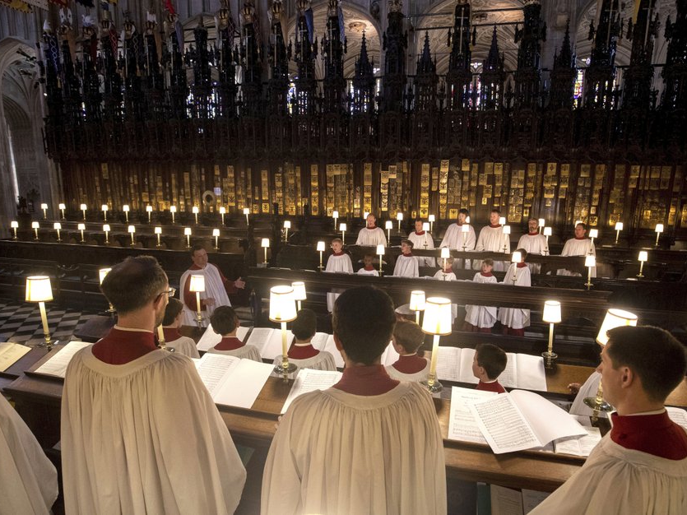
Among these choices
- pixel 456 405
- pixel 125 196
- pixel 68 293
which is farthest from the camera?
pixel 125 196

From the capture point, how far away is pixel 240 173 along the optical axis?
15.6 metres

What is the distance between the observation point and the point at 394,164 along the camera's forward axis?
13763 millimetres

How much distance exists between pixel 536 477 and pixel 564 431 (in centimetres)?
39

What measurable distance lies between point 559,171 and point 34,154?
98.0 ft

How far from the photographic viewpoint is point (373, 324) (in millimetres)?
1754

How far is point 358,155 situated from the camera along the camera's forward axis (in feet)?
45.7

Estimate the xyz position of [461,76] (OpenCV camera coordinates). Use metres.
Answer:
(3.68, -5.60, 12.22)

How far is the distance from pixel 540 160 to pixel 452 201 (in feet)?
9.92

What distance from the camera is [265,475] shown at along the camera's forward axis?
1876 mm

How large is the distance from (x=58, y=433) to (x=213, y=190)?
521 inches

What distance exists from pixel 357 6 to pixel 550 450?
1795 cm

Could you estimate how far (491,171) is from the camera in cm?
1307

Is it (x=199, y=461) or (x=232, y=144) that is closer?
(x=199, y=461)

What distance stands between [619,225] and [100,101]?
19325 millimetres

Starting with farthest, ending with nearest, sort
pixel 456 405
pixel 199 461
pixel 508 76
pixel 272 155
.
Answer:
pixel 272 155 > pixel 508 76 > pixel 456 405 > pixel 199 461

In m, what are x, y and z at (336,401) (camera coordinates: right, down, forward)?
(-0.03, 0.65, 1.81)

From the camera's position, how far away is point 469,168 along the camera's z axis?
13.2m

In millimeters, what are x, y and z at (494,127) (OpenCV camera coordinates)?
(4718, -4053, 12272)

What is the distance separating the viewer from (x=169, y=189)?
16650mm

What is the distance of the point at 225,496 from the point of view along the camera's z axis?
7.77 feet

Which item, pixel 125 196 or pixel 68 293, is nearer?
pixel 68 293

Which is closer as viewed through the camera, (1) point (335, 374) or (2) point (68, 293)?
(1) point (335, 374)
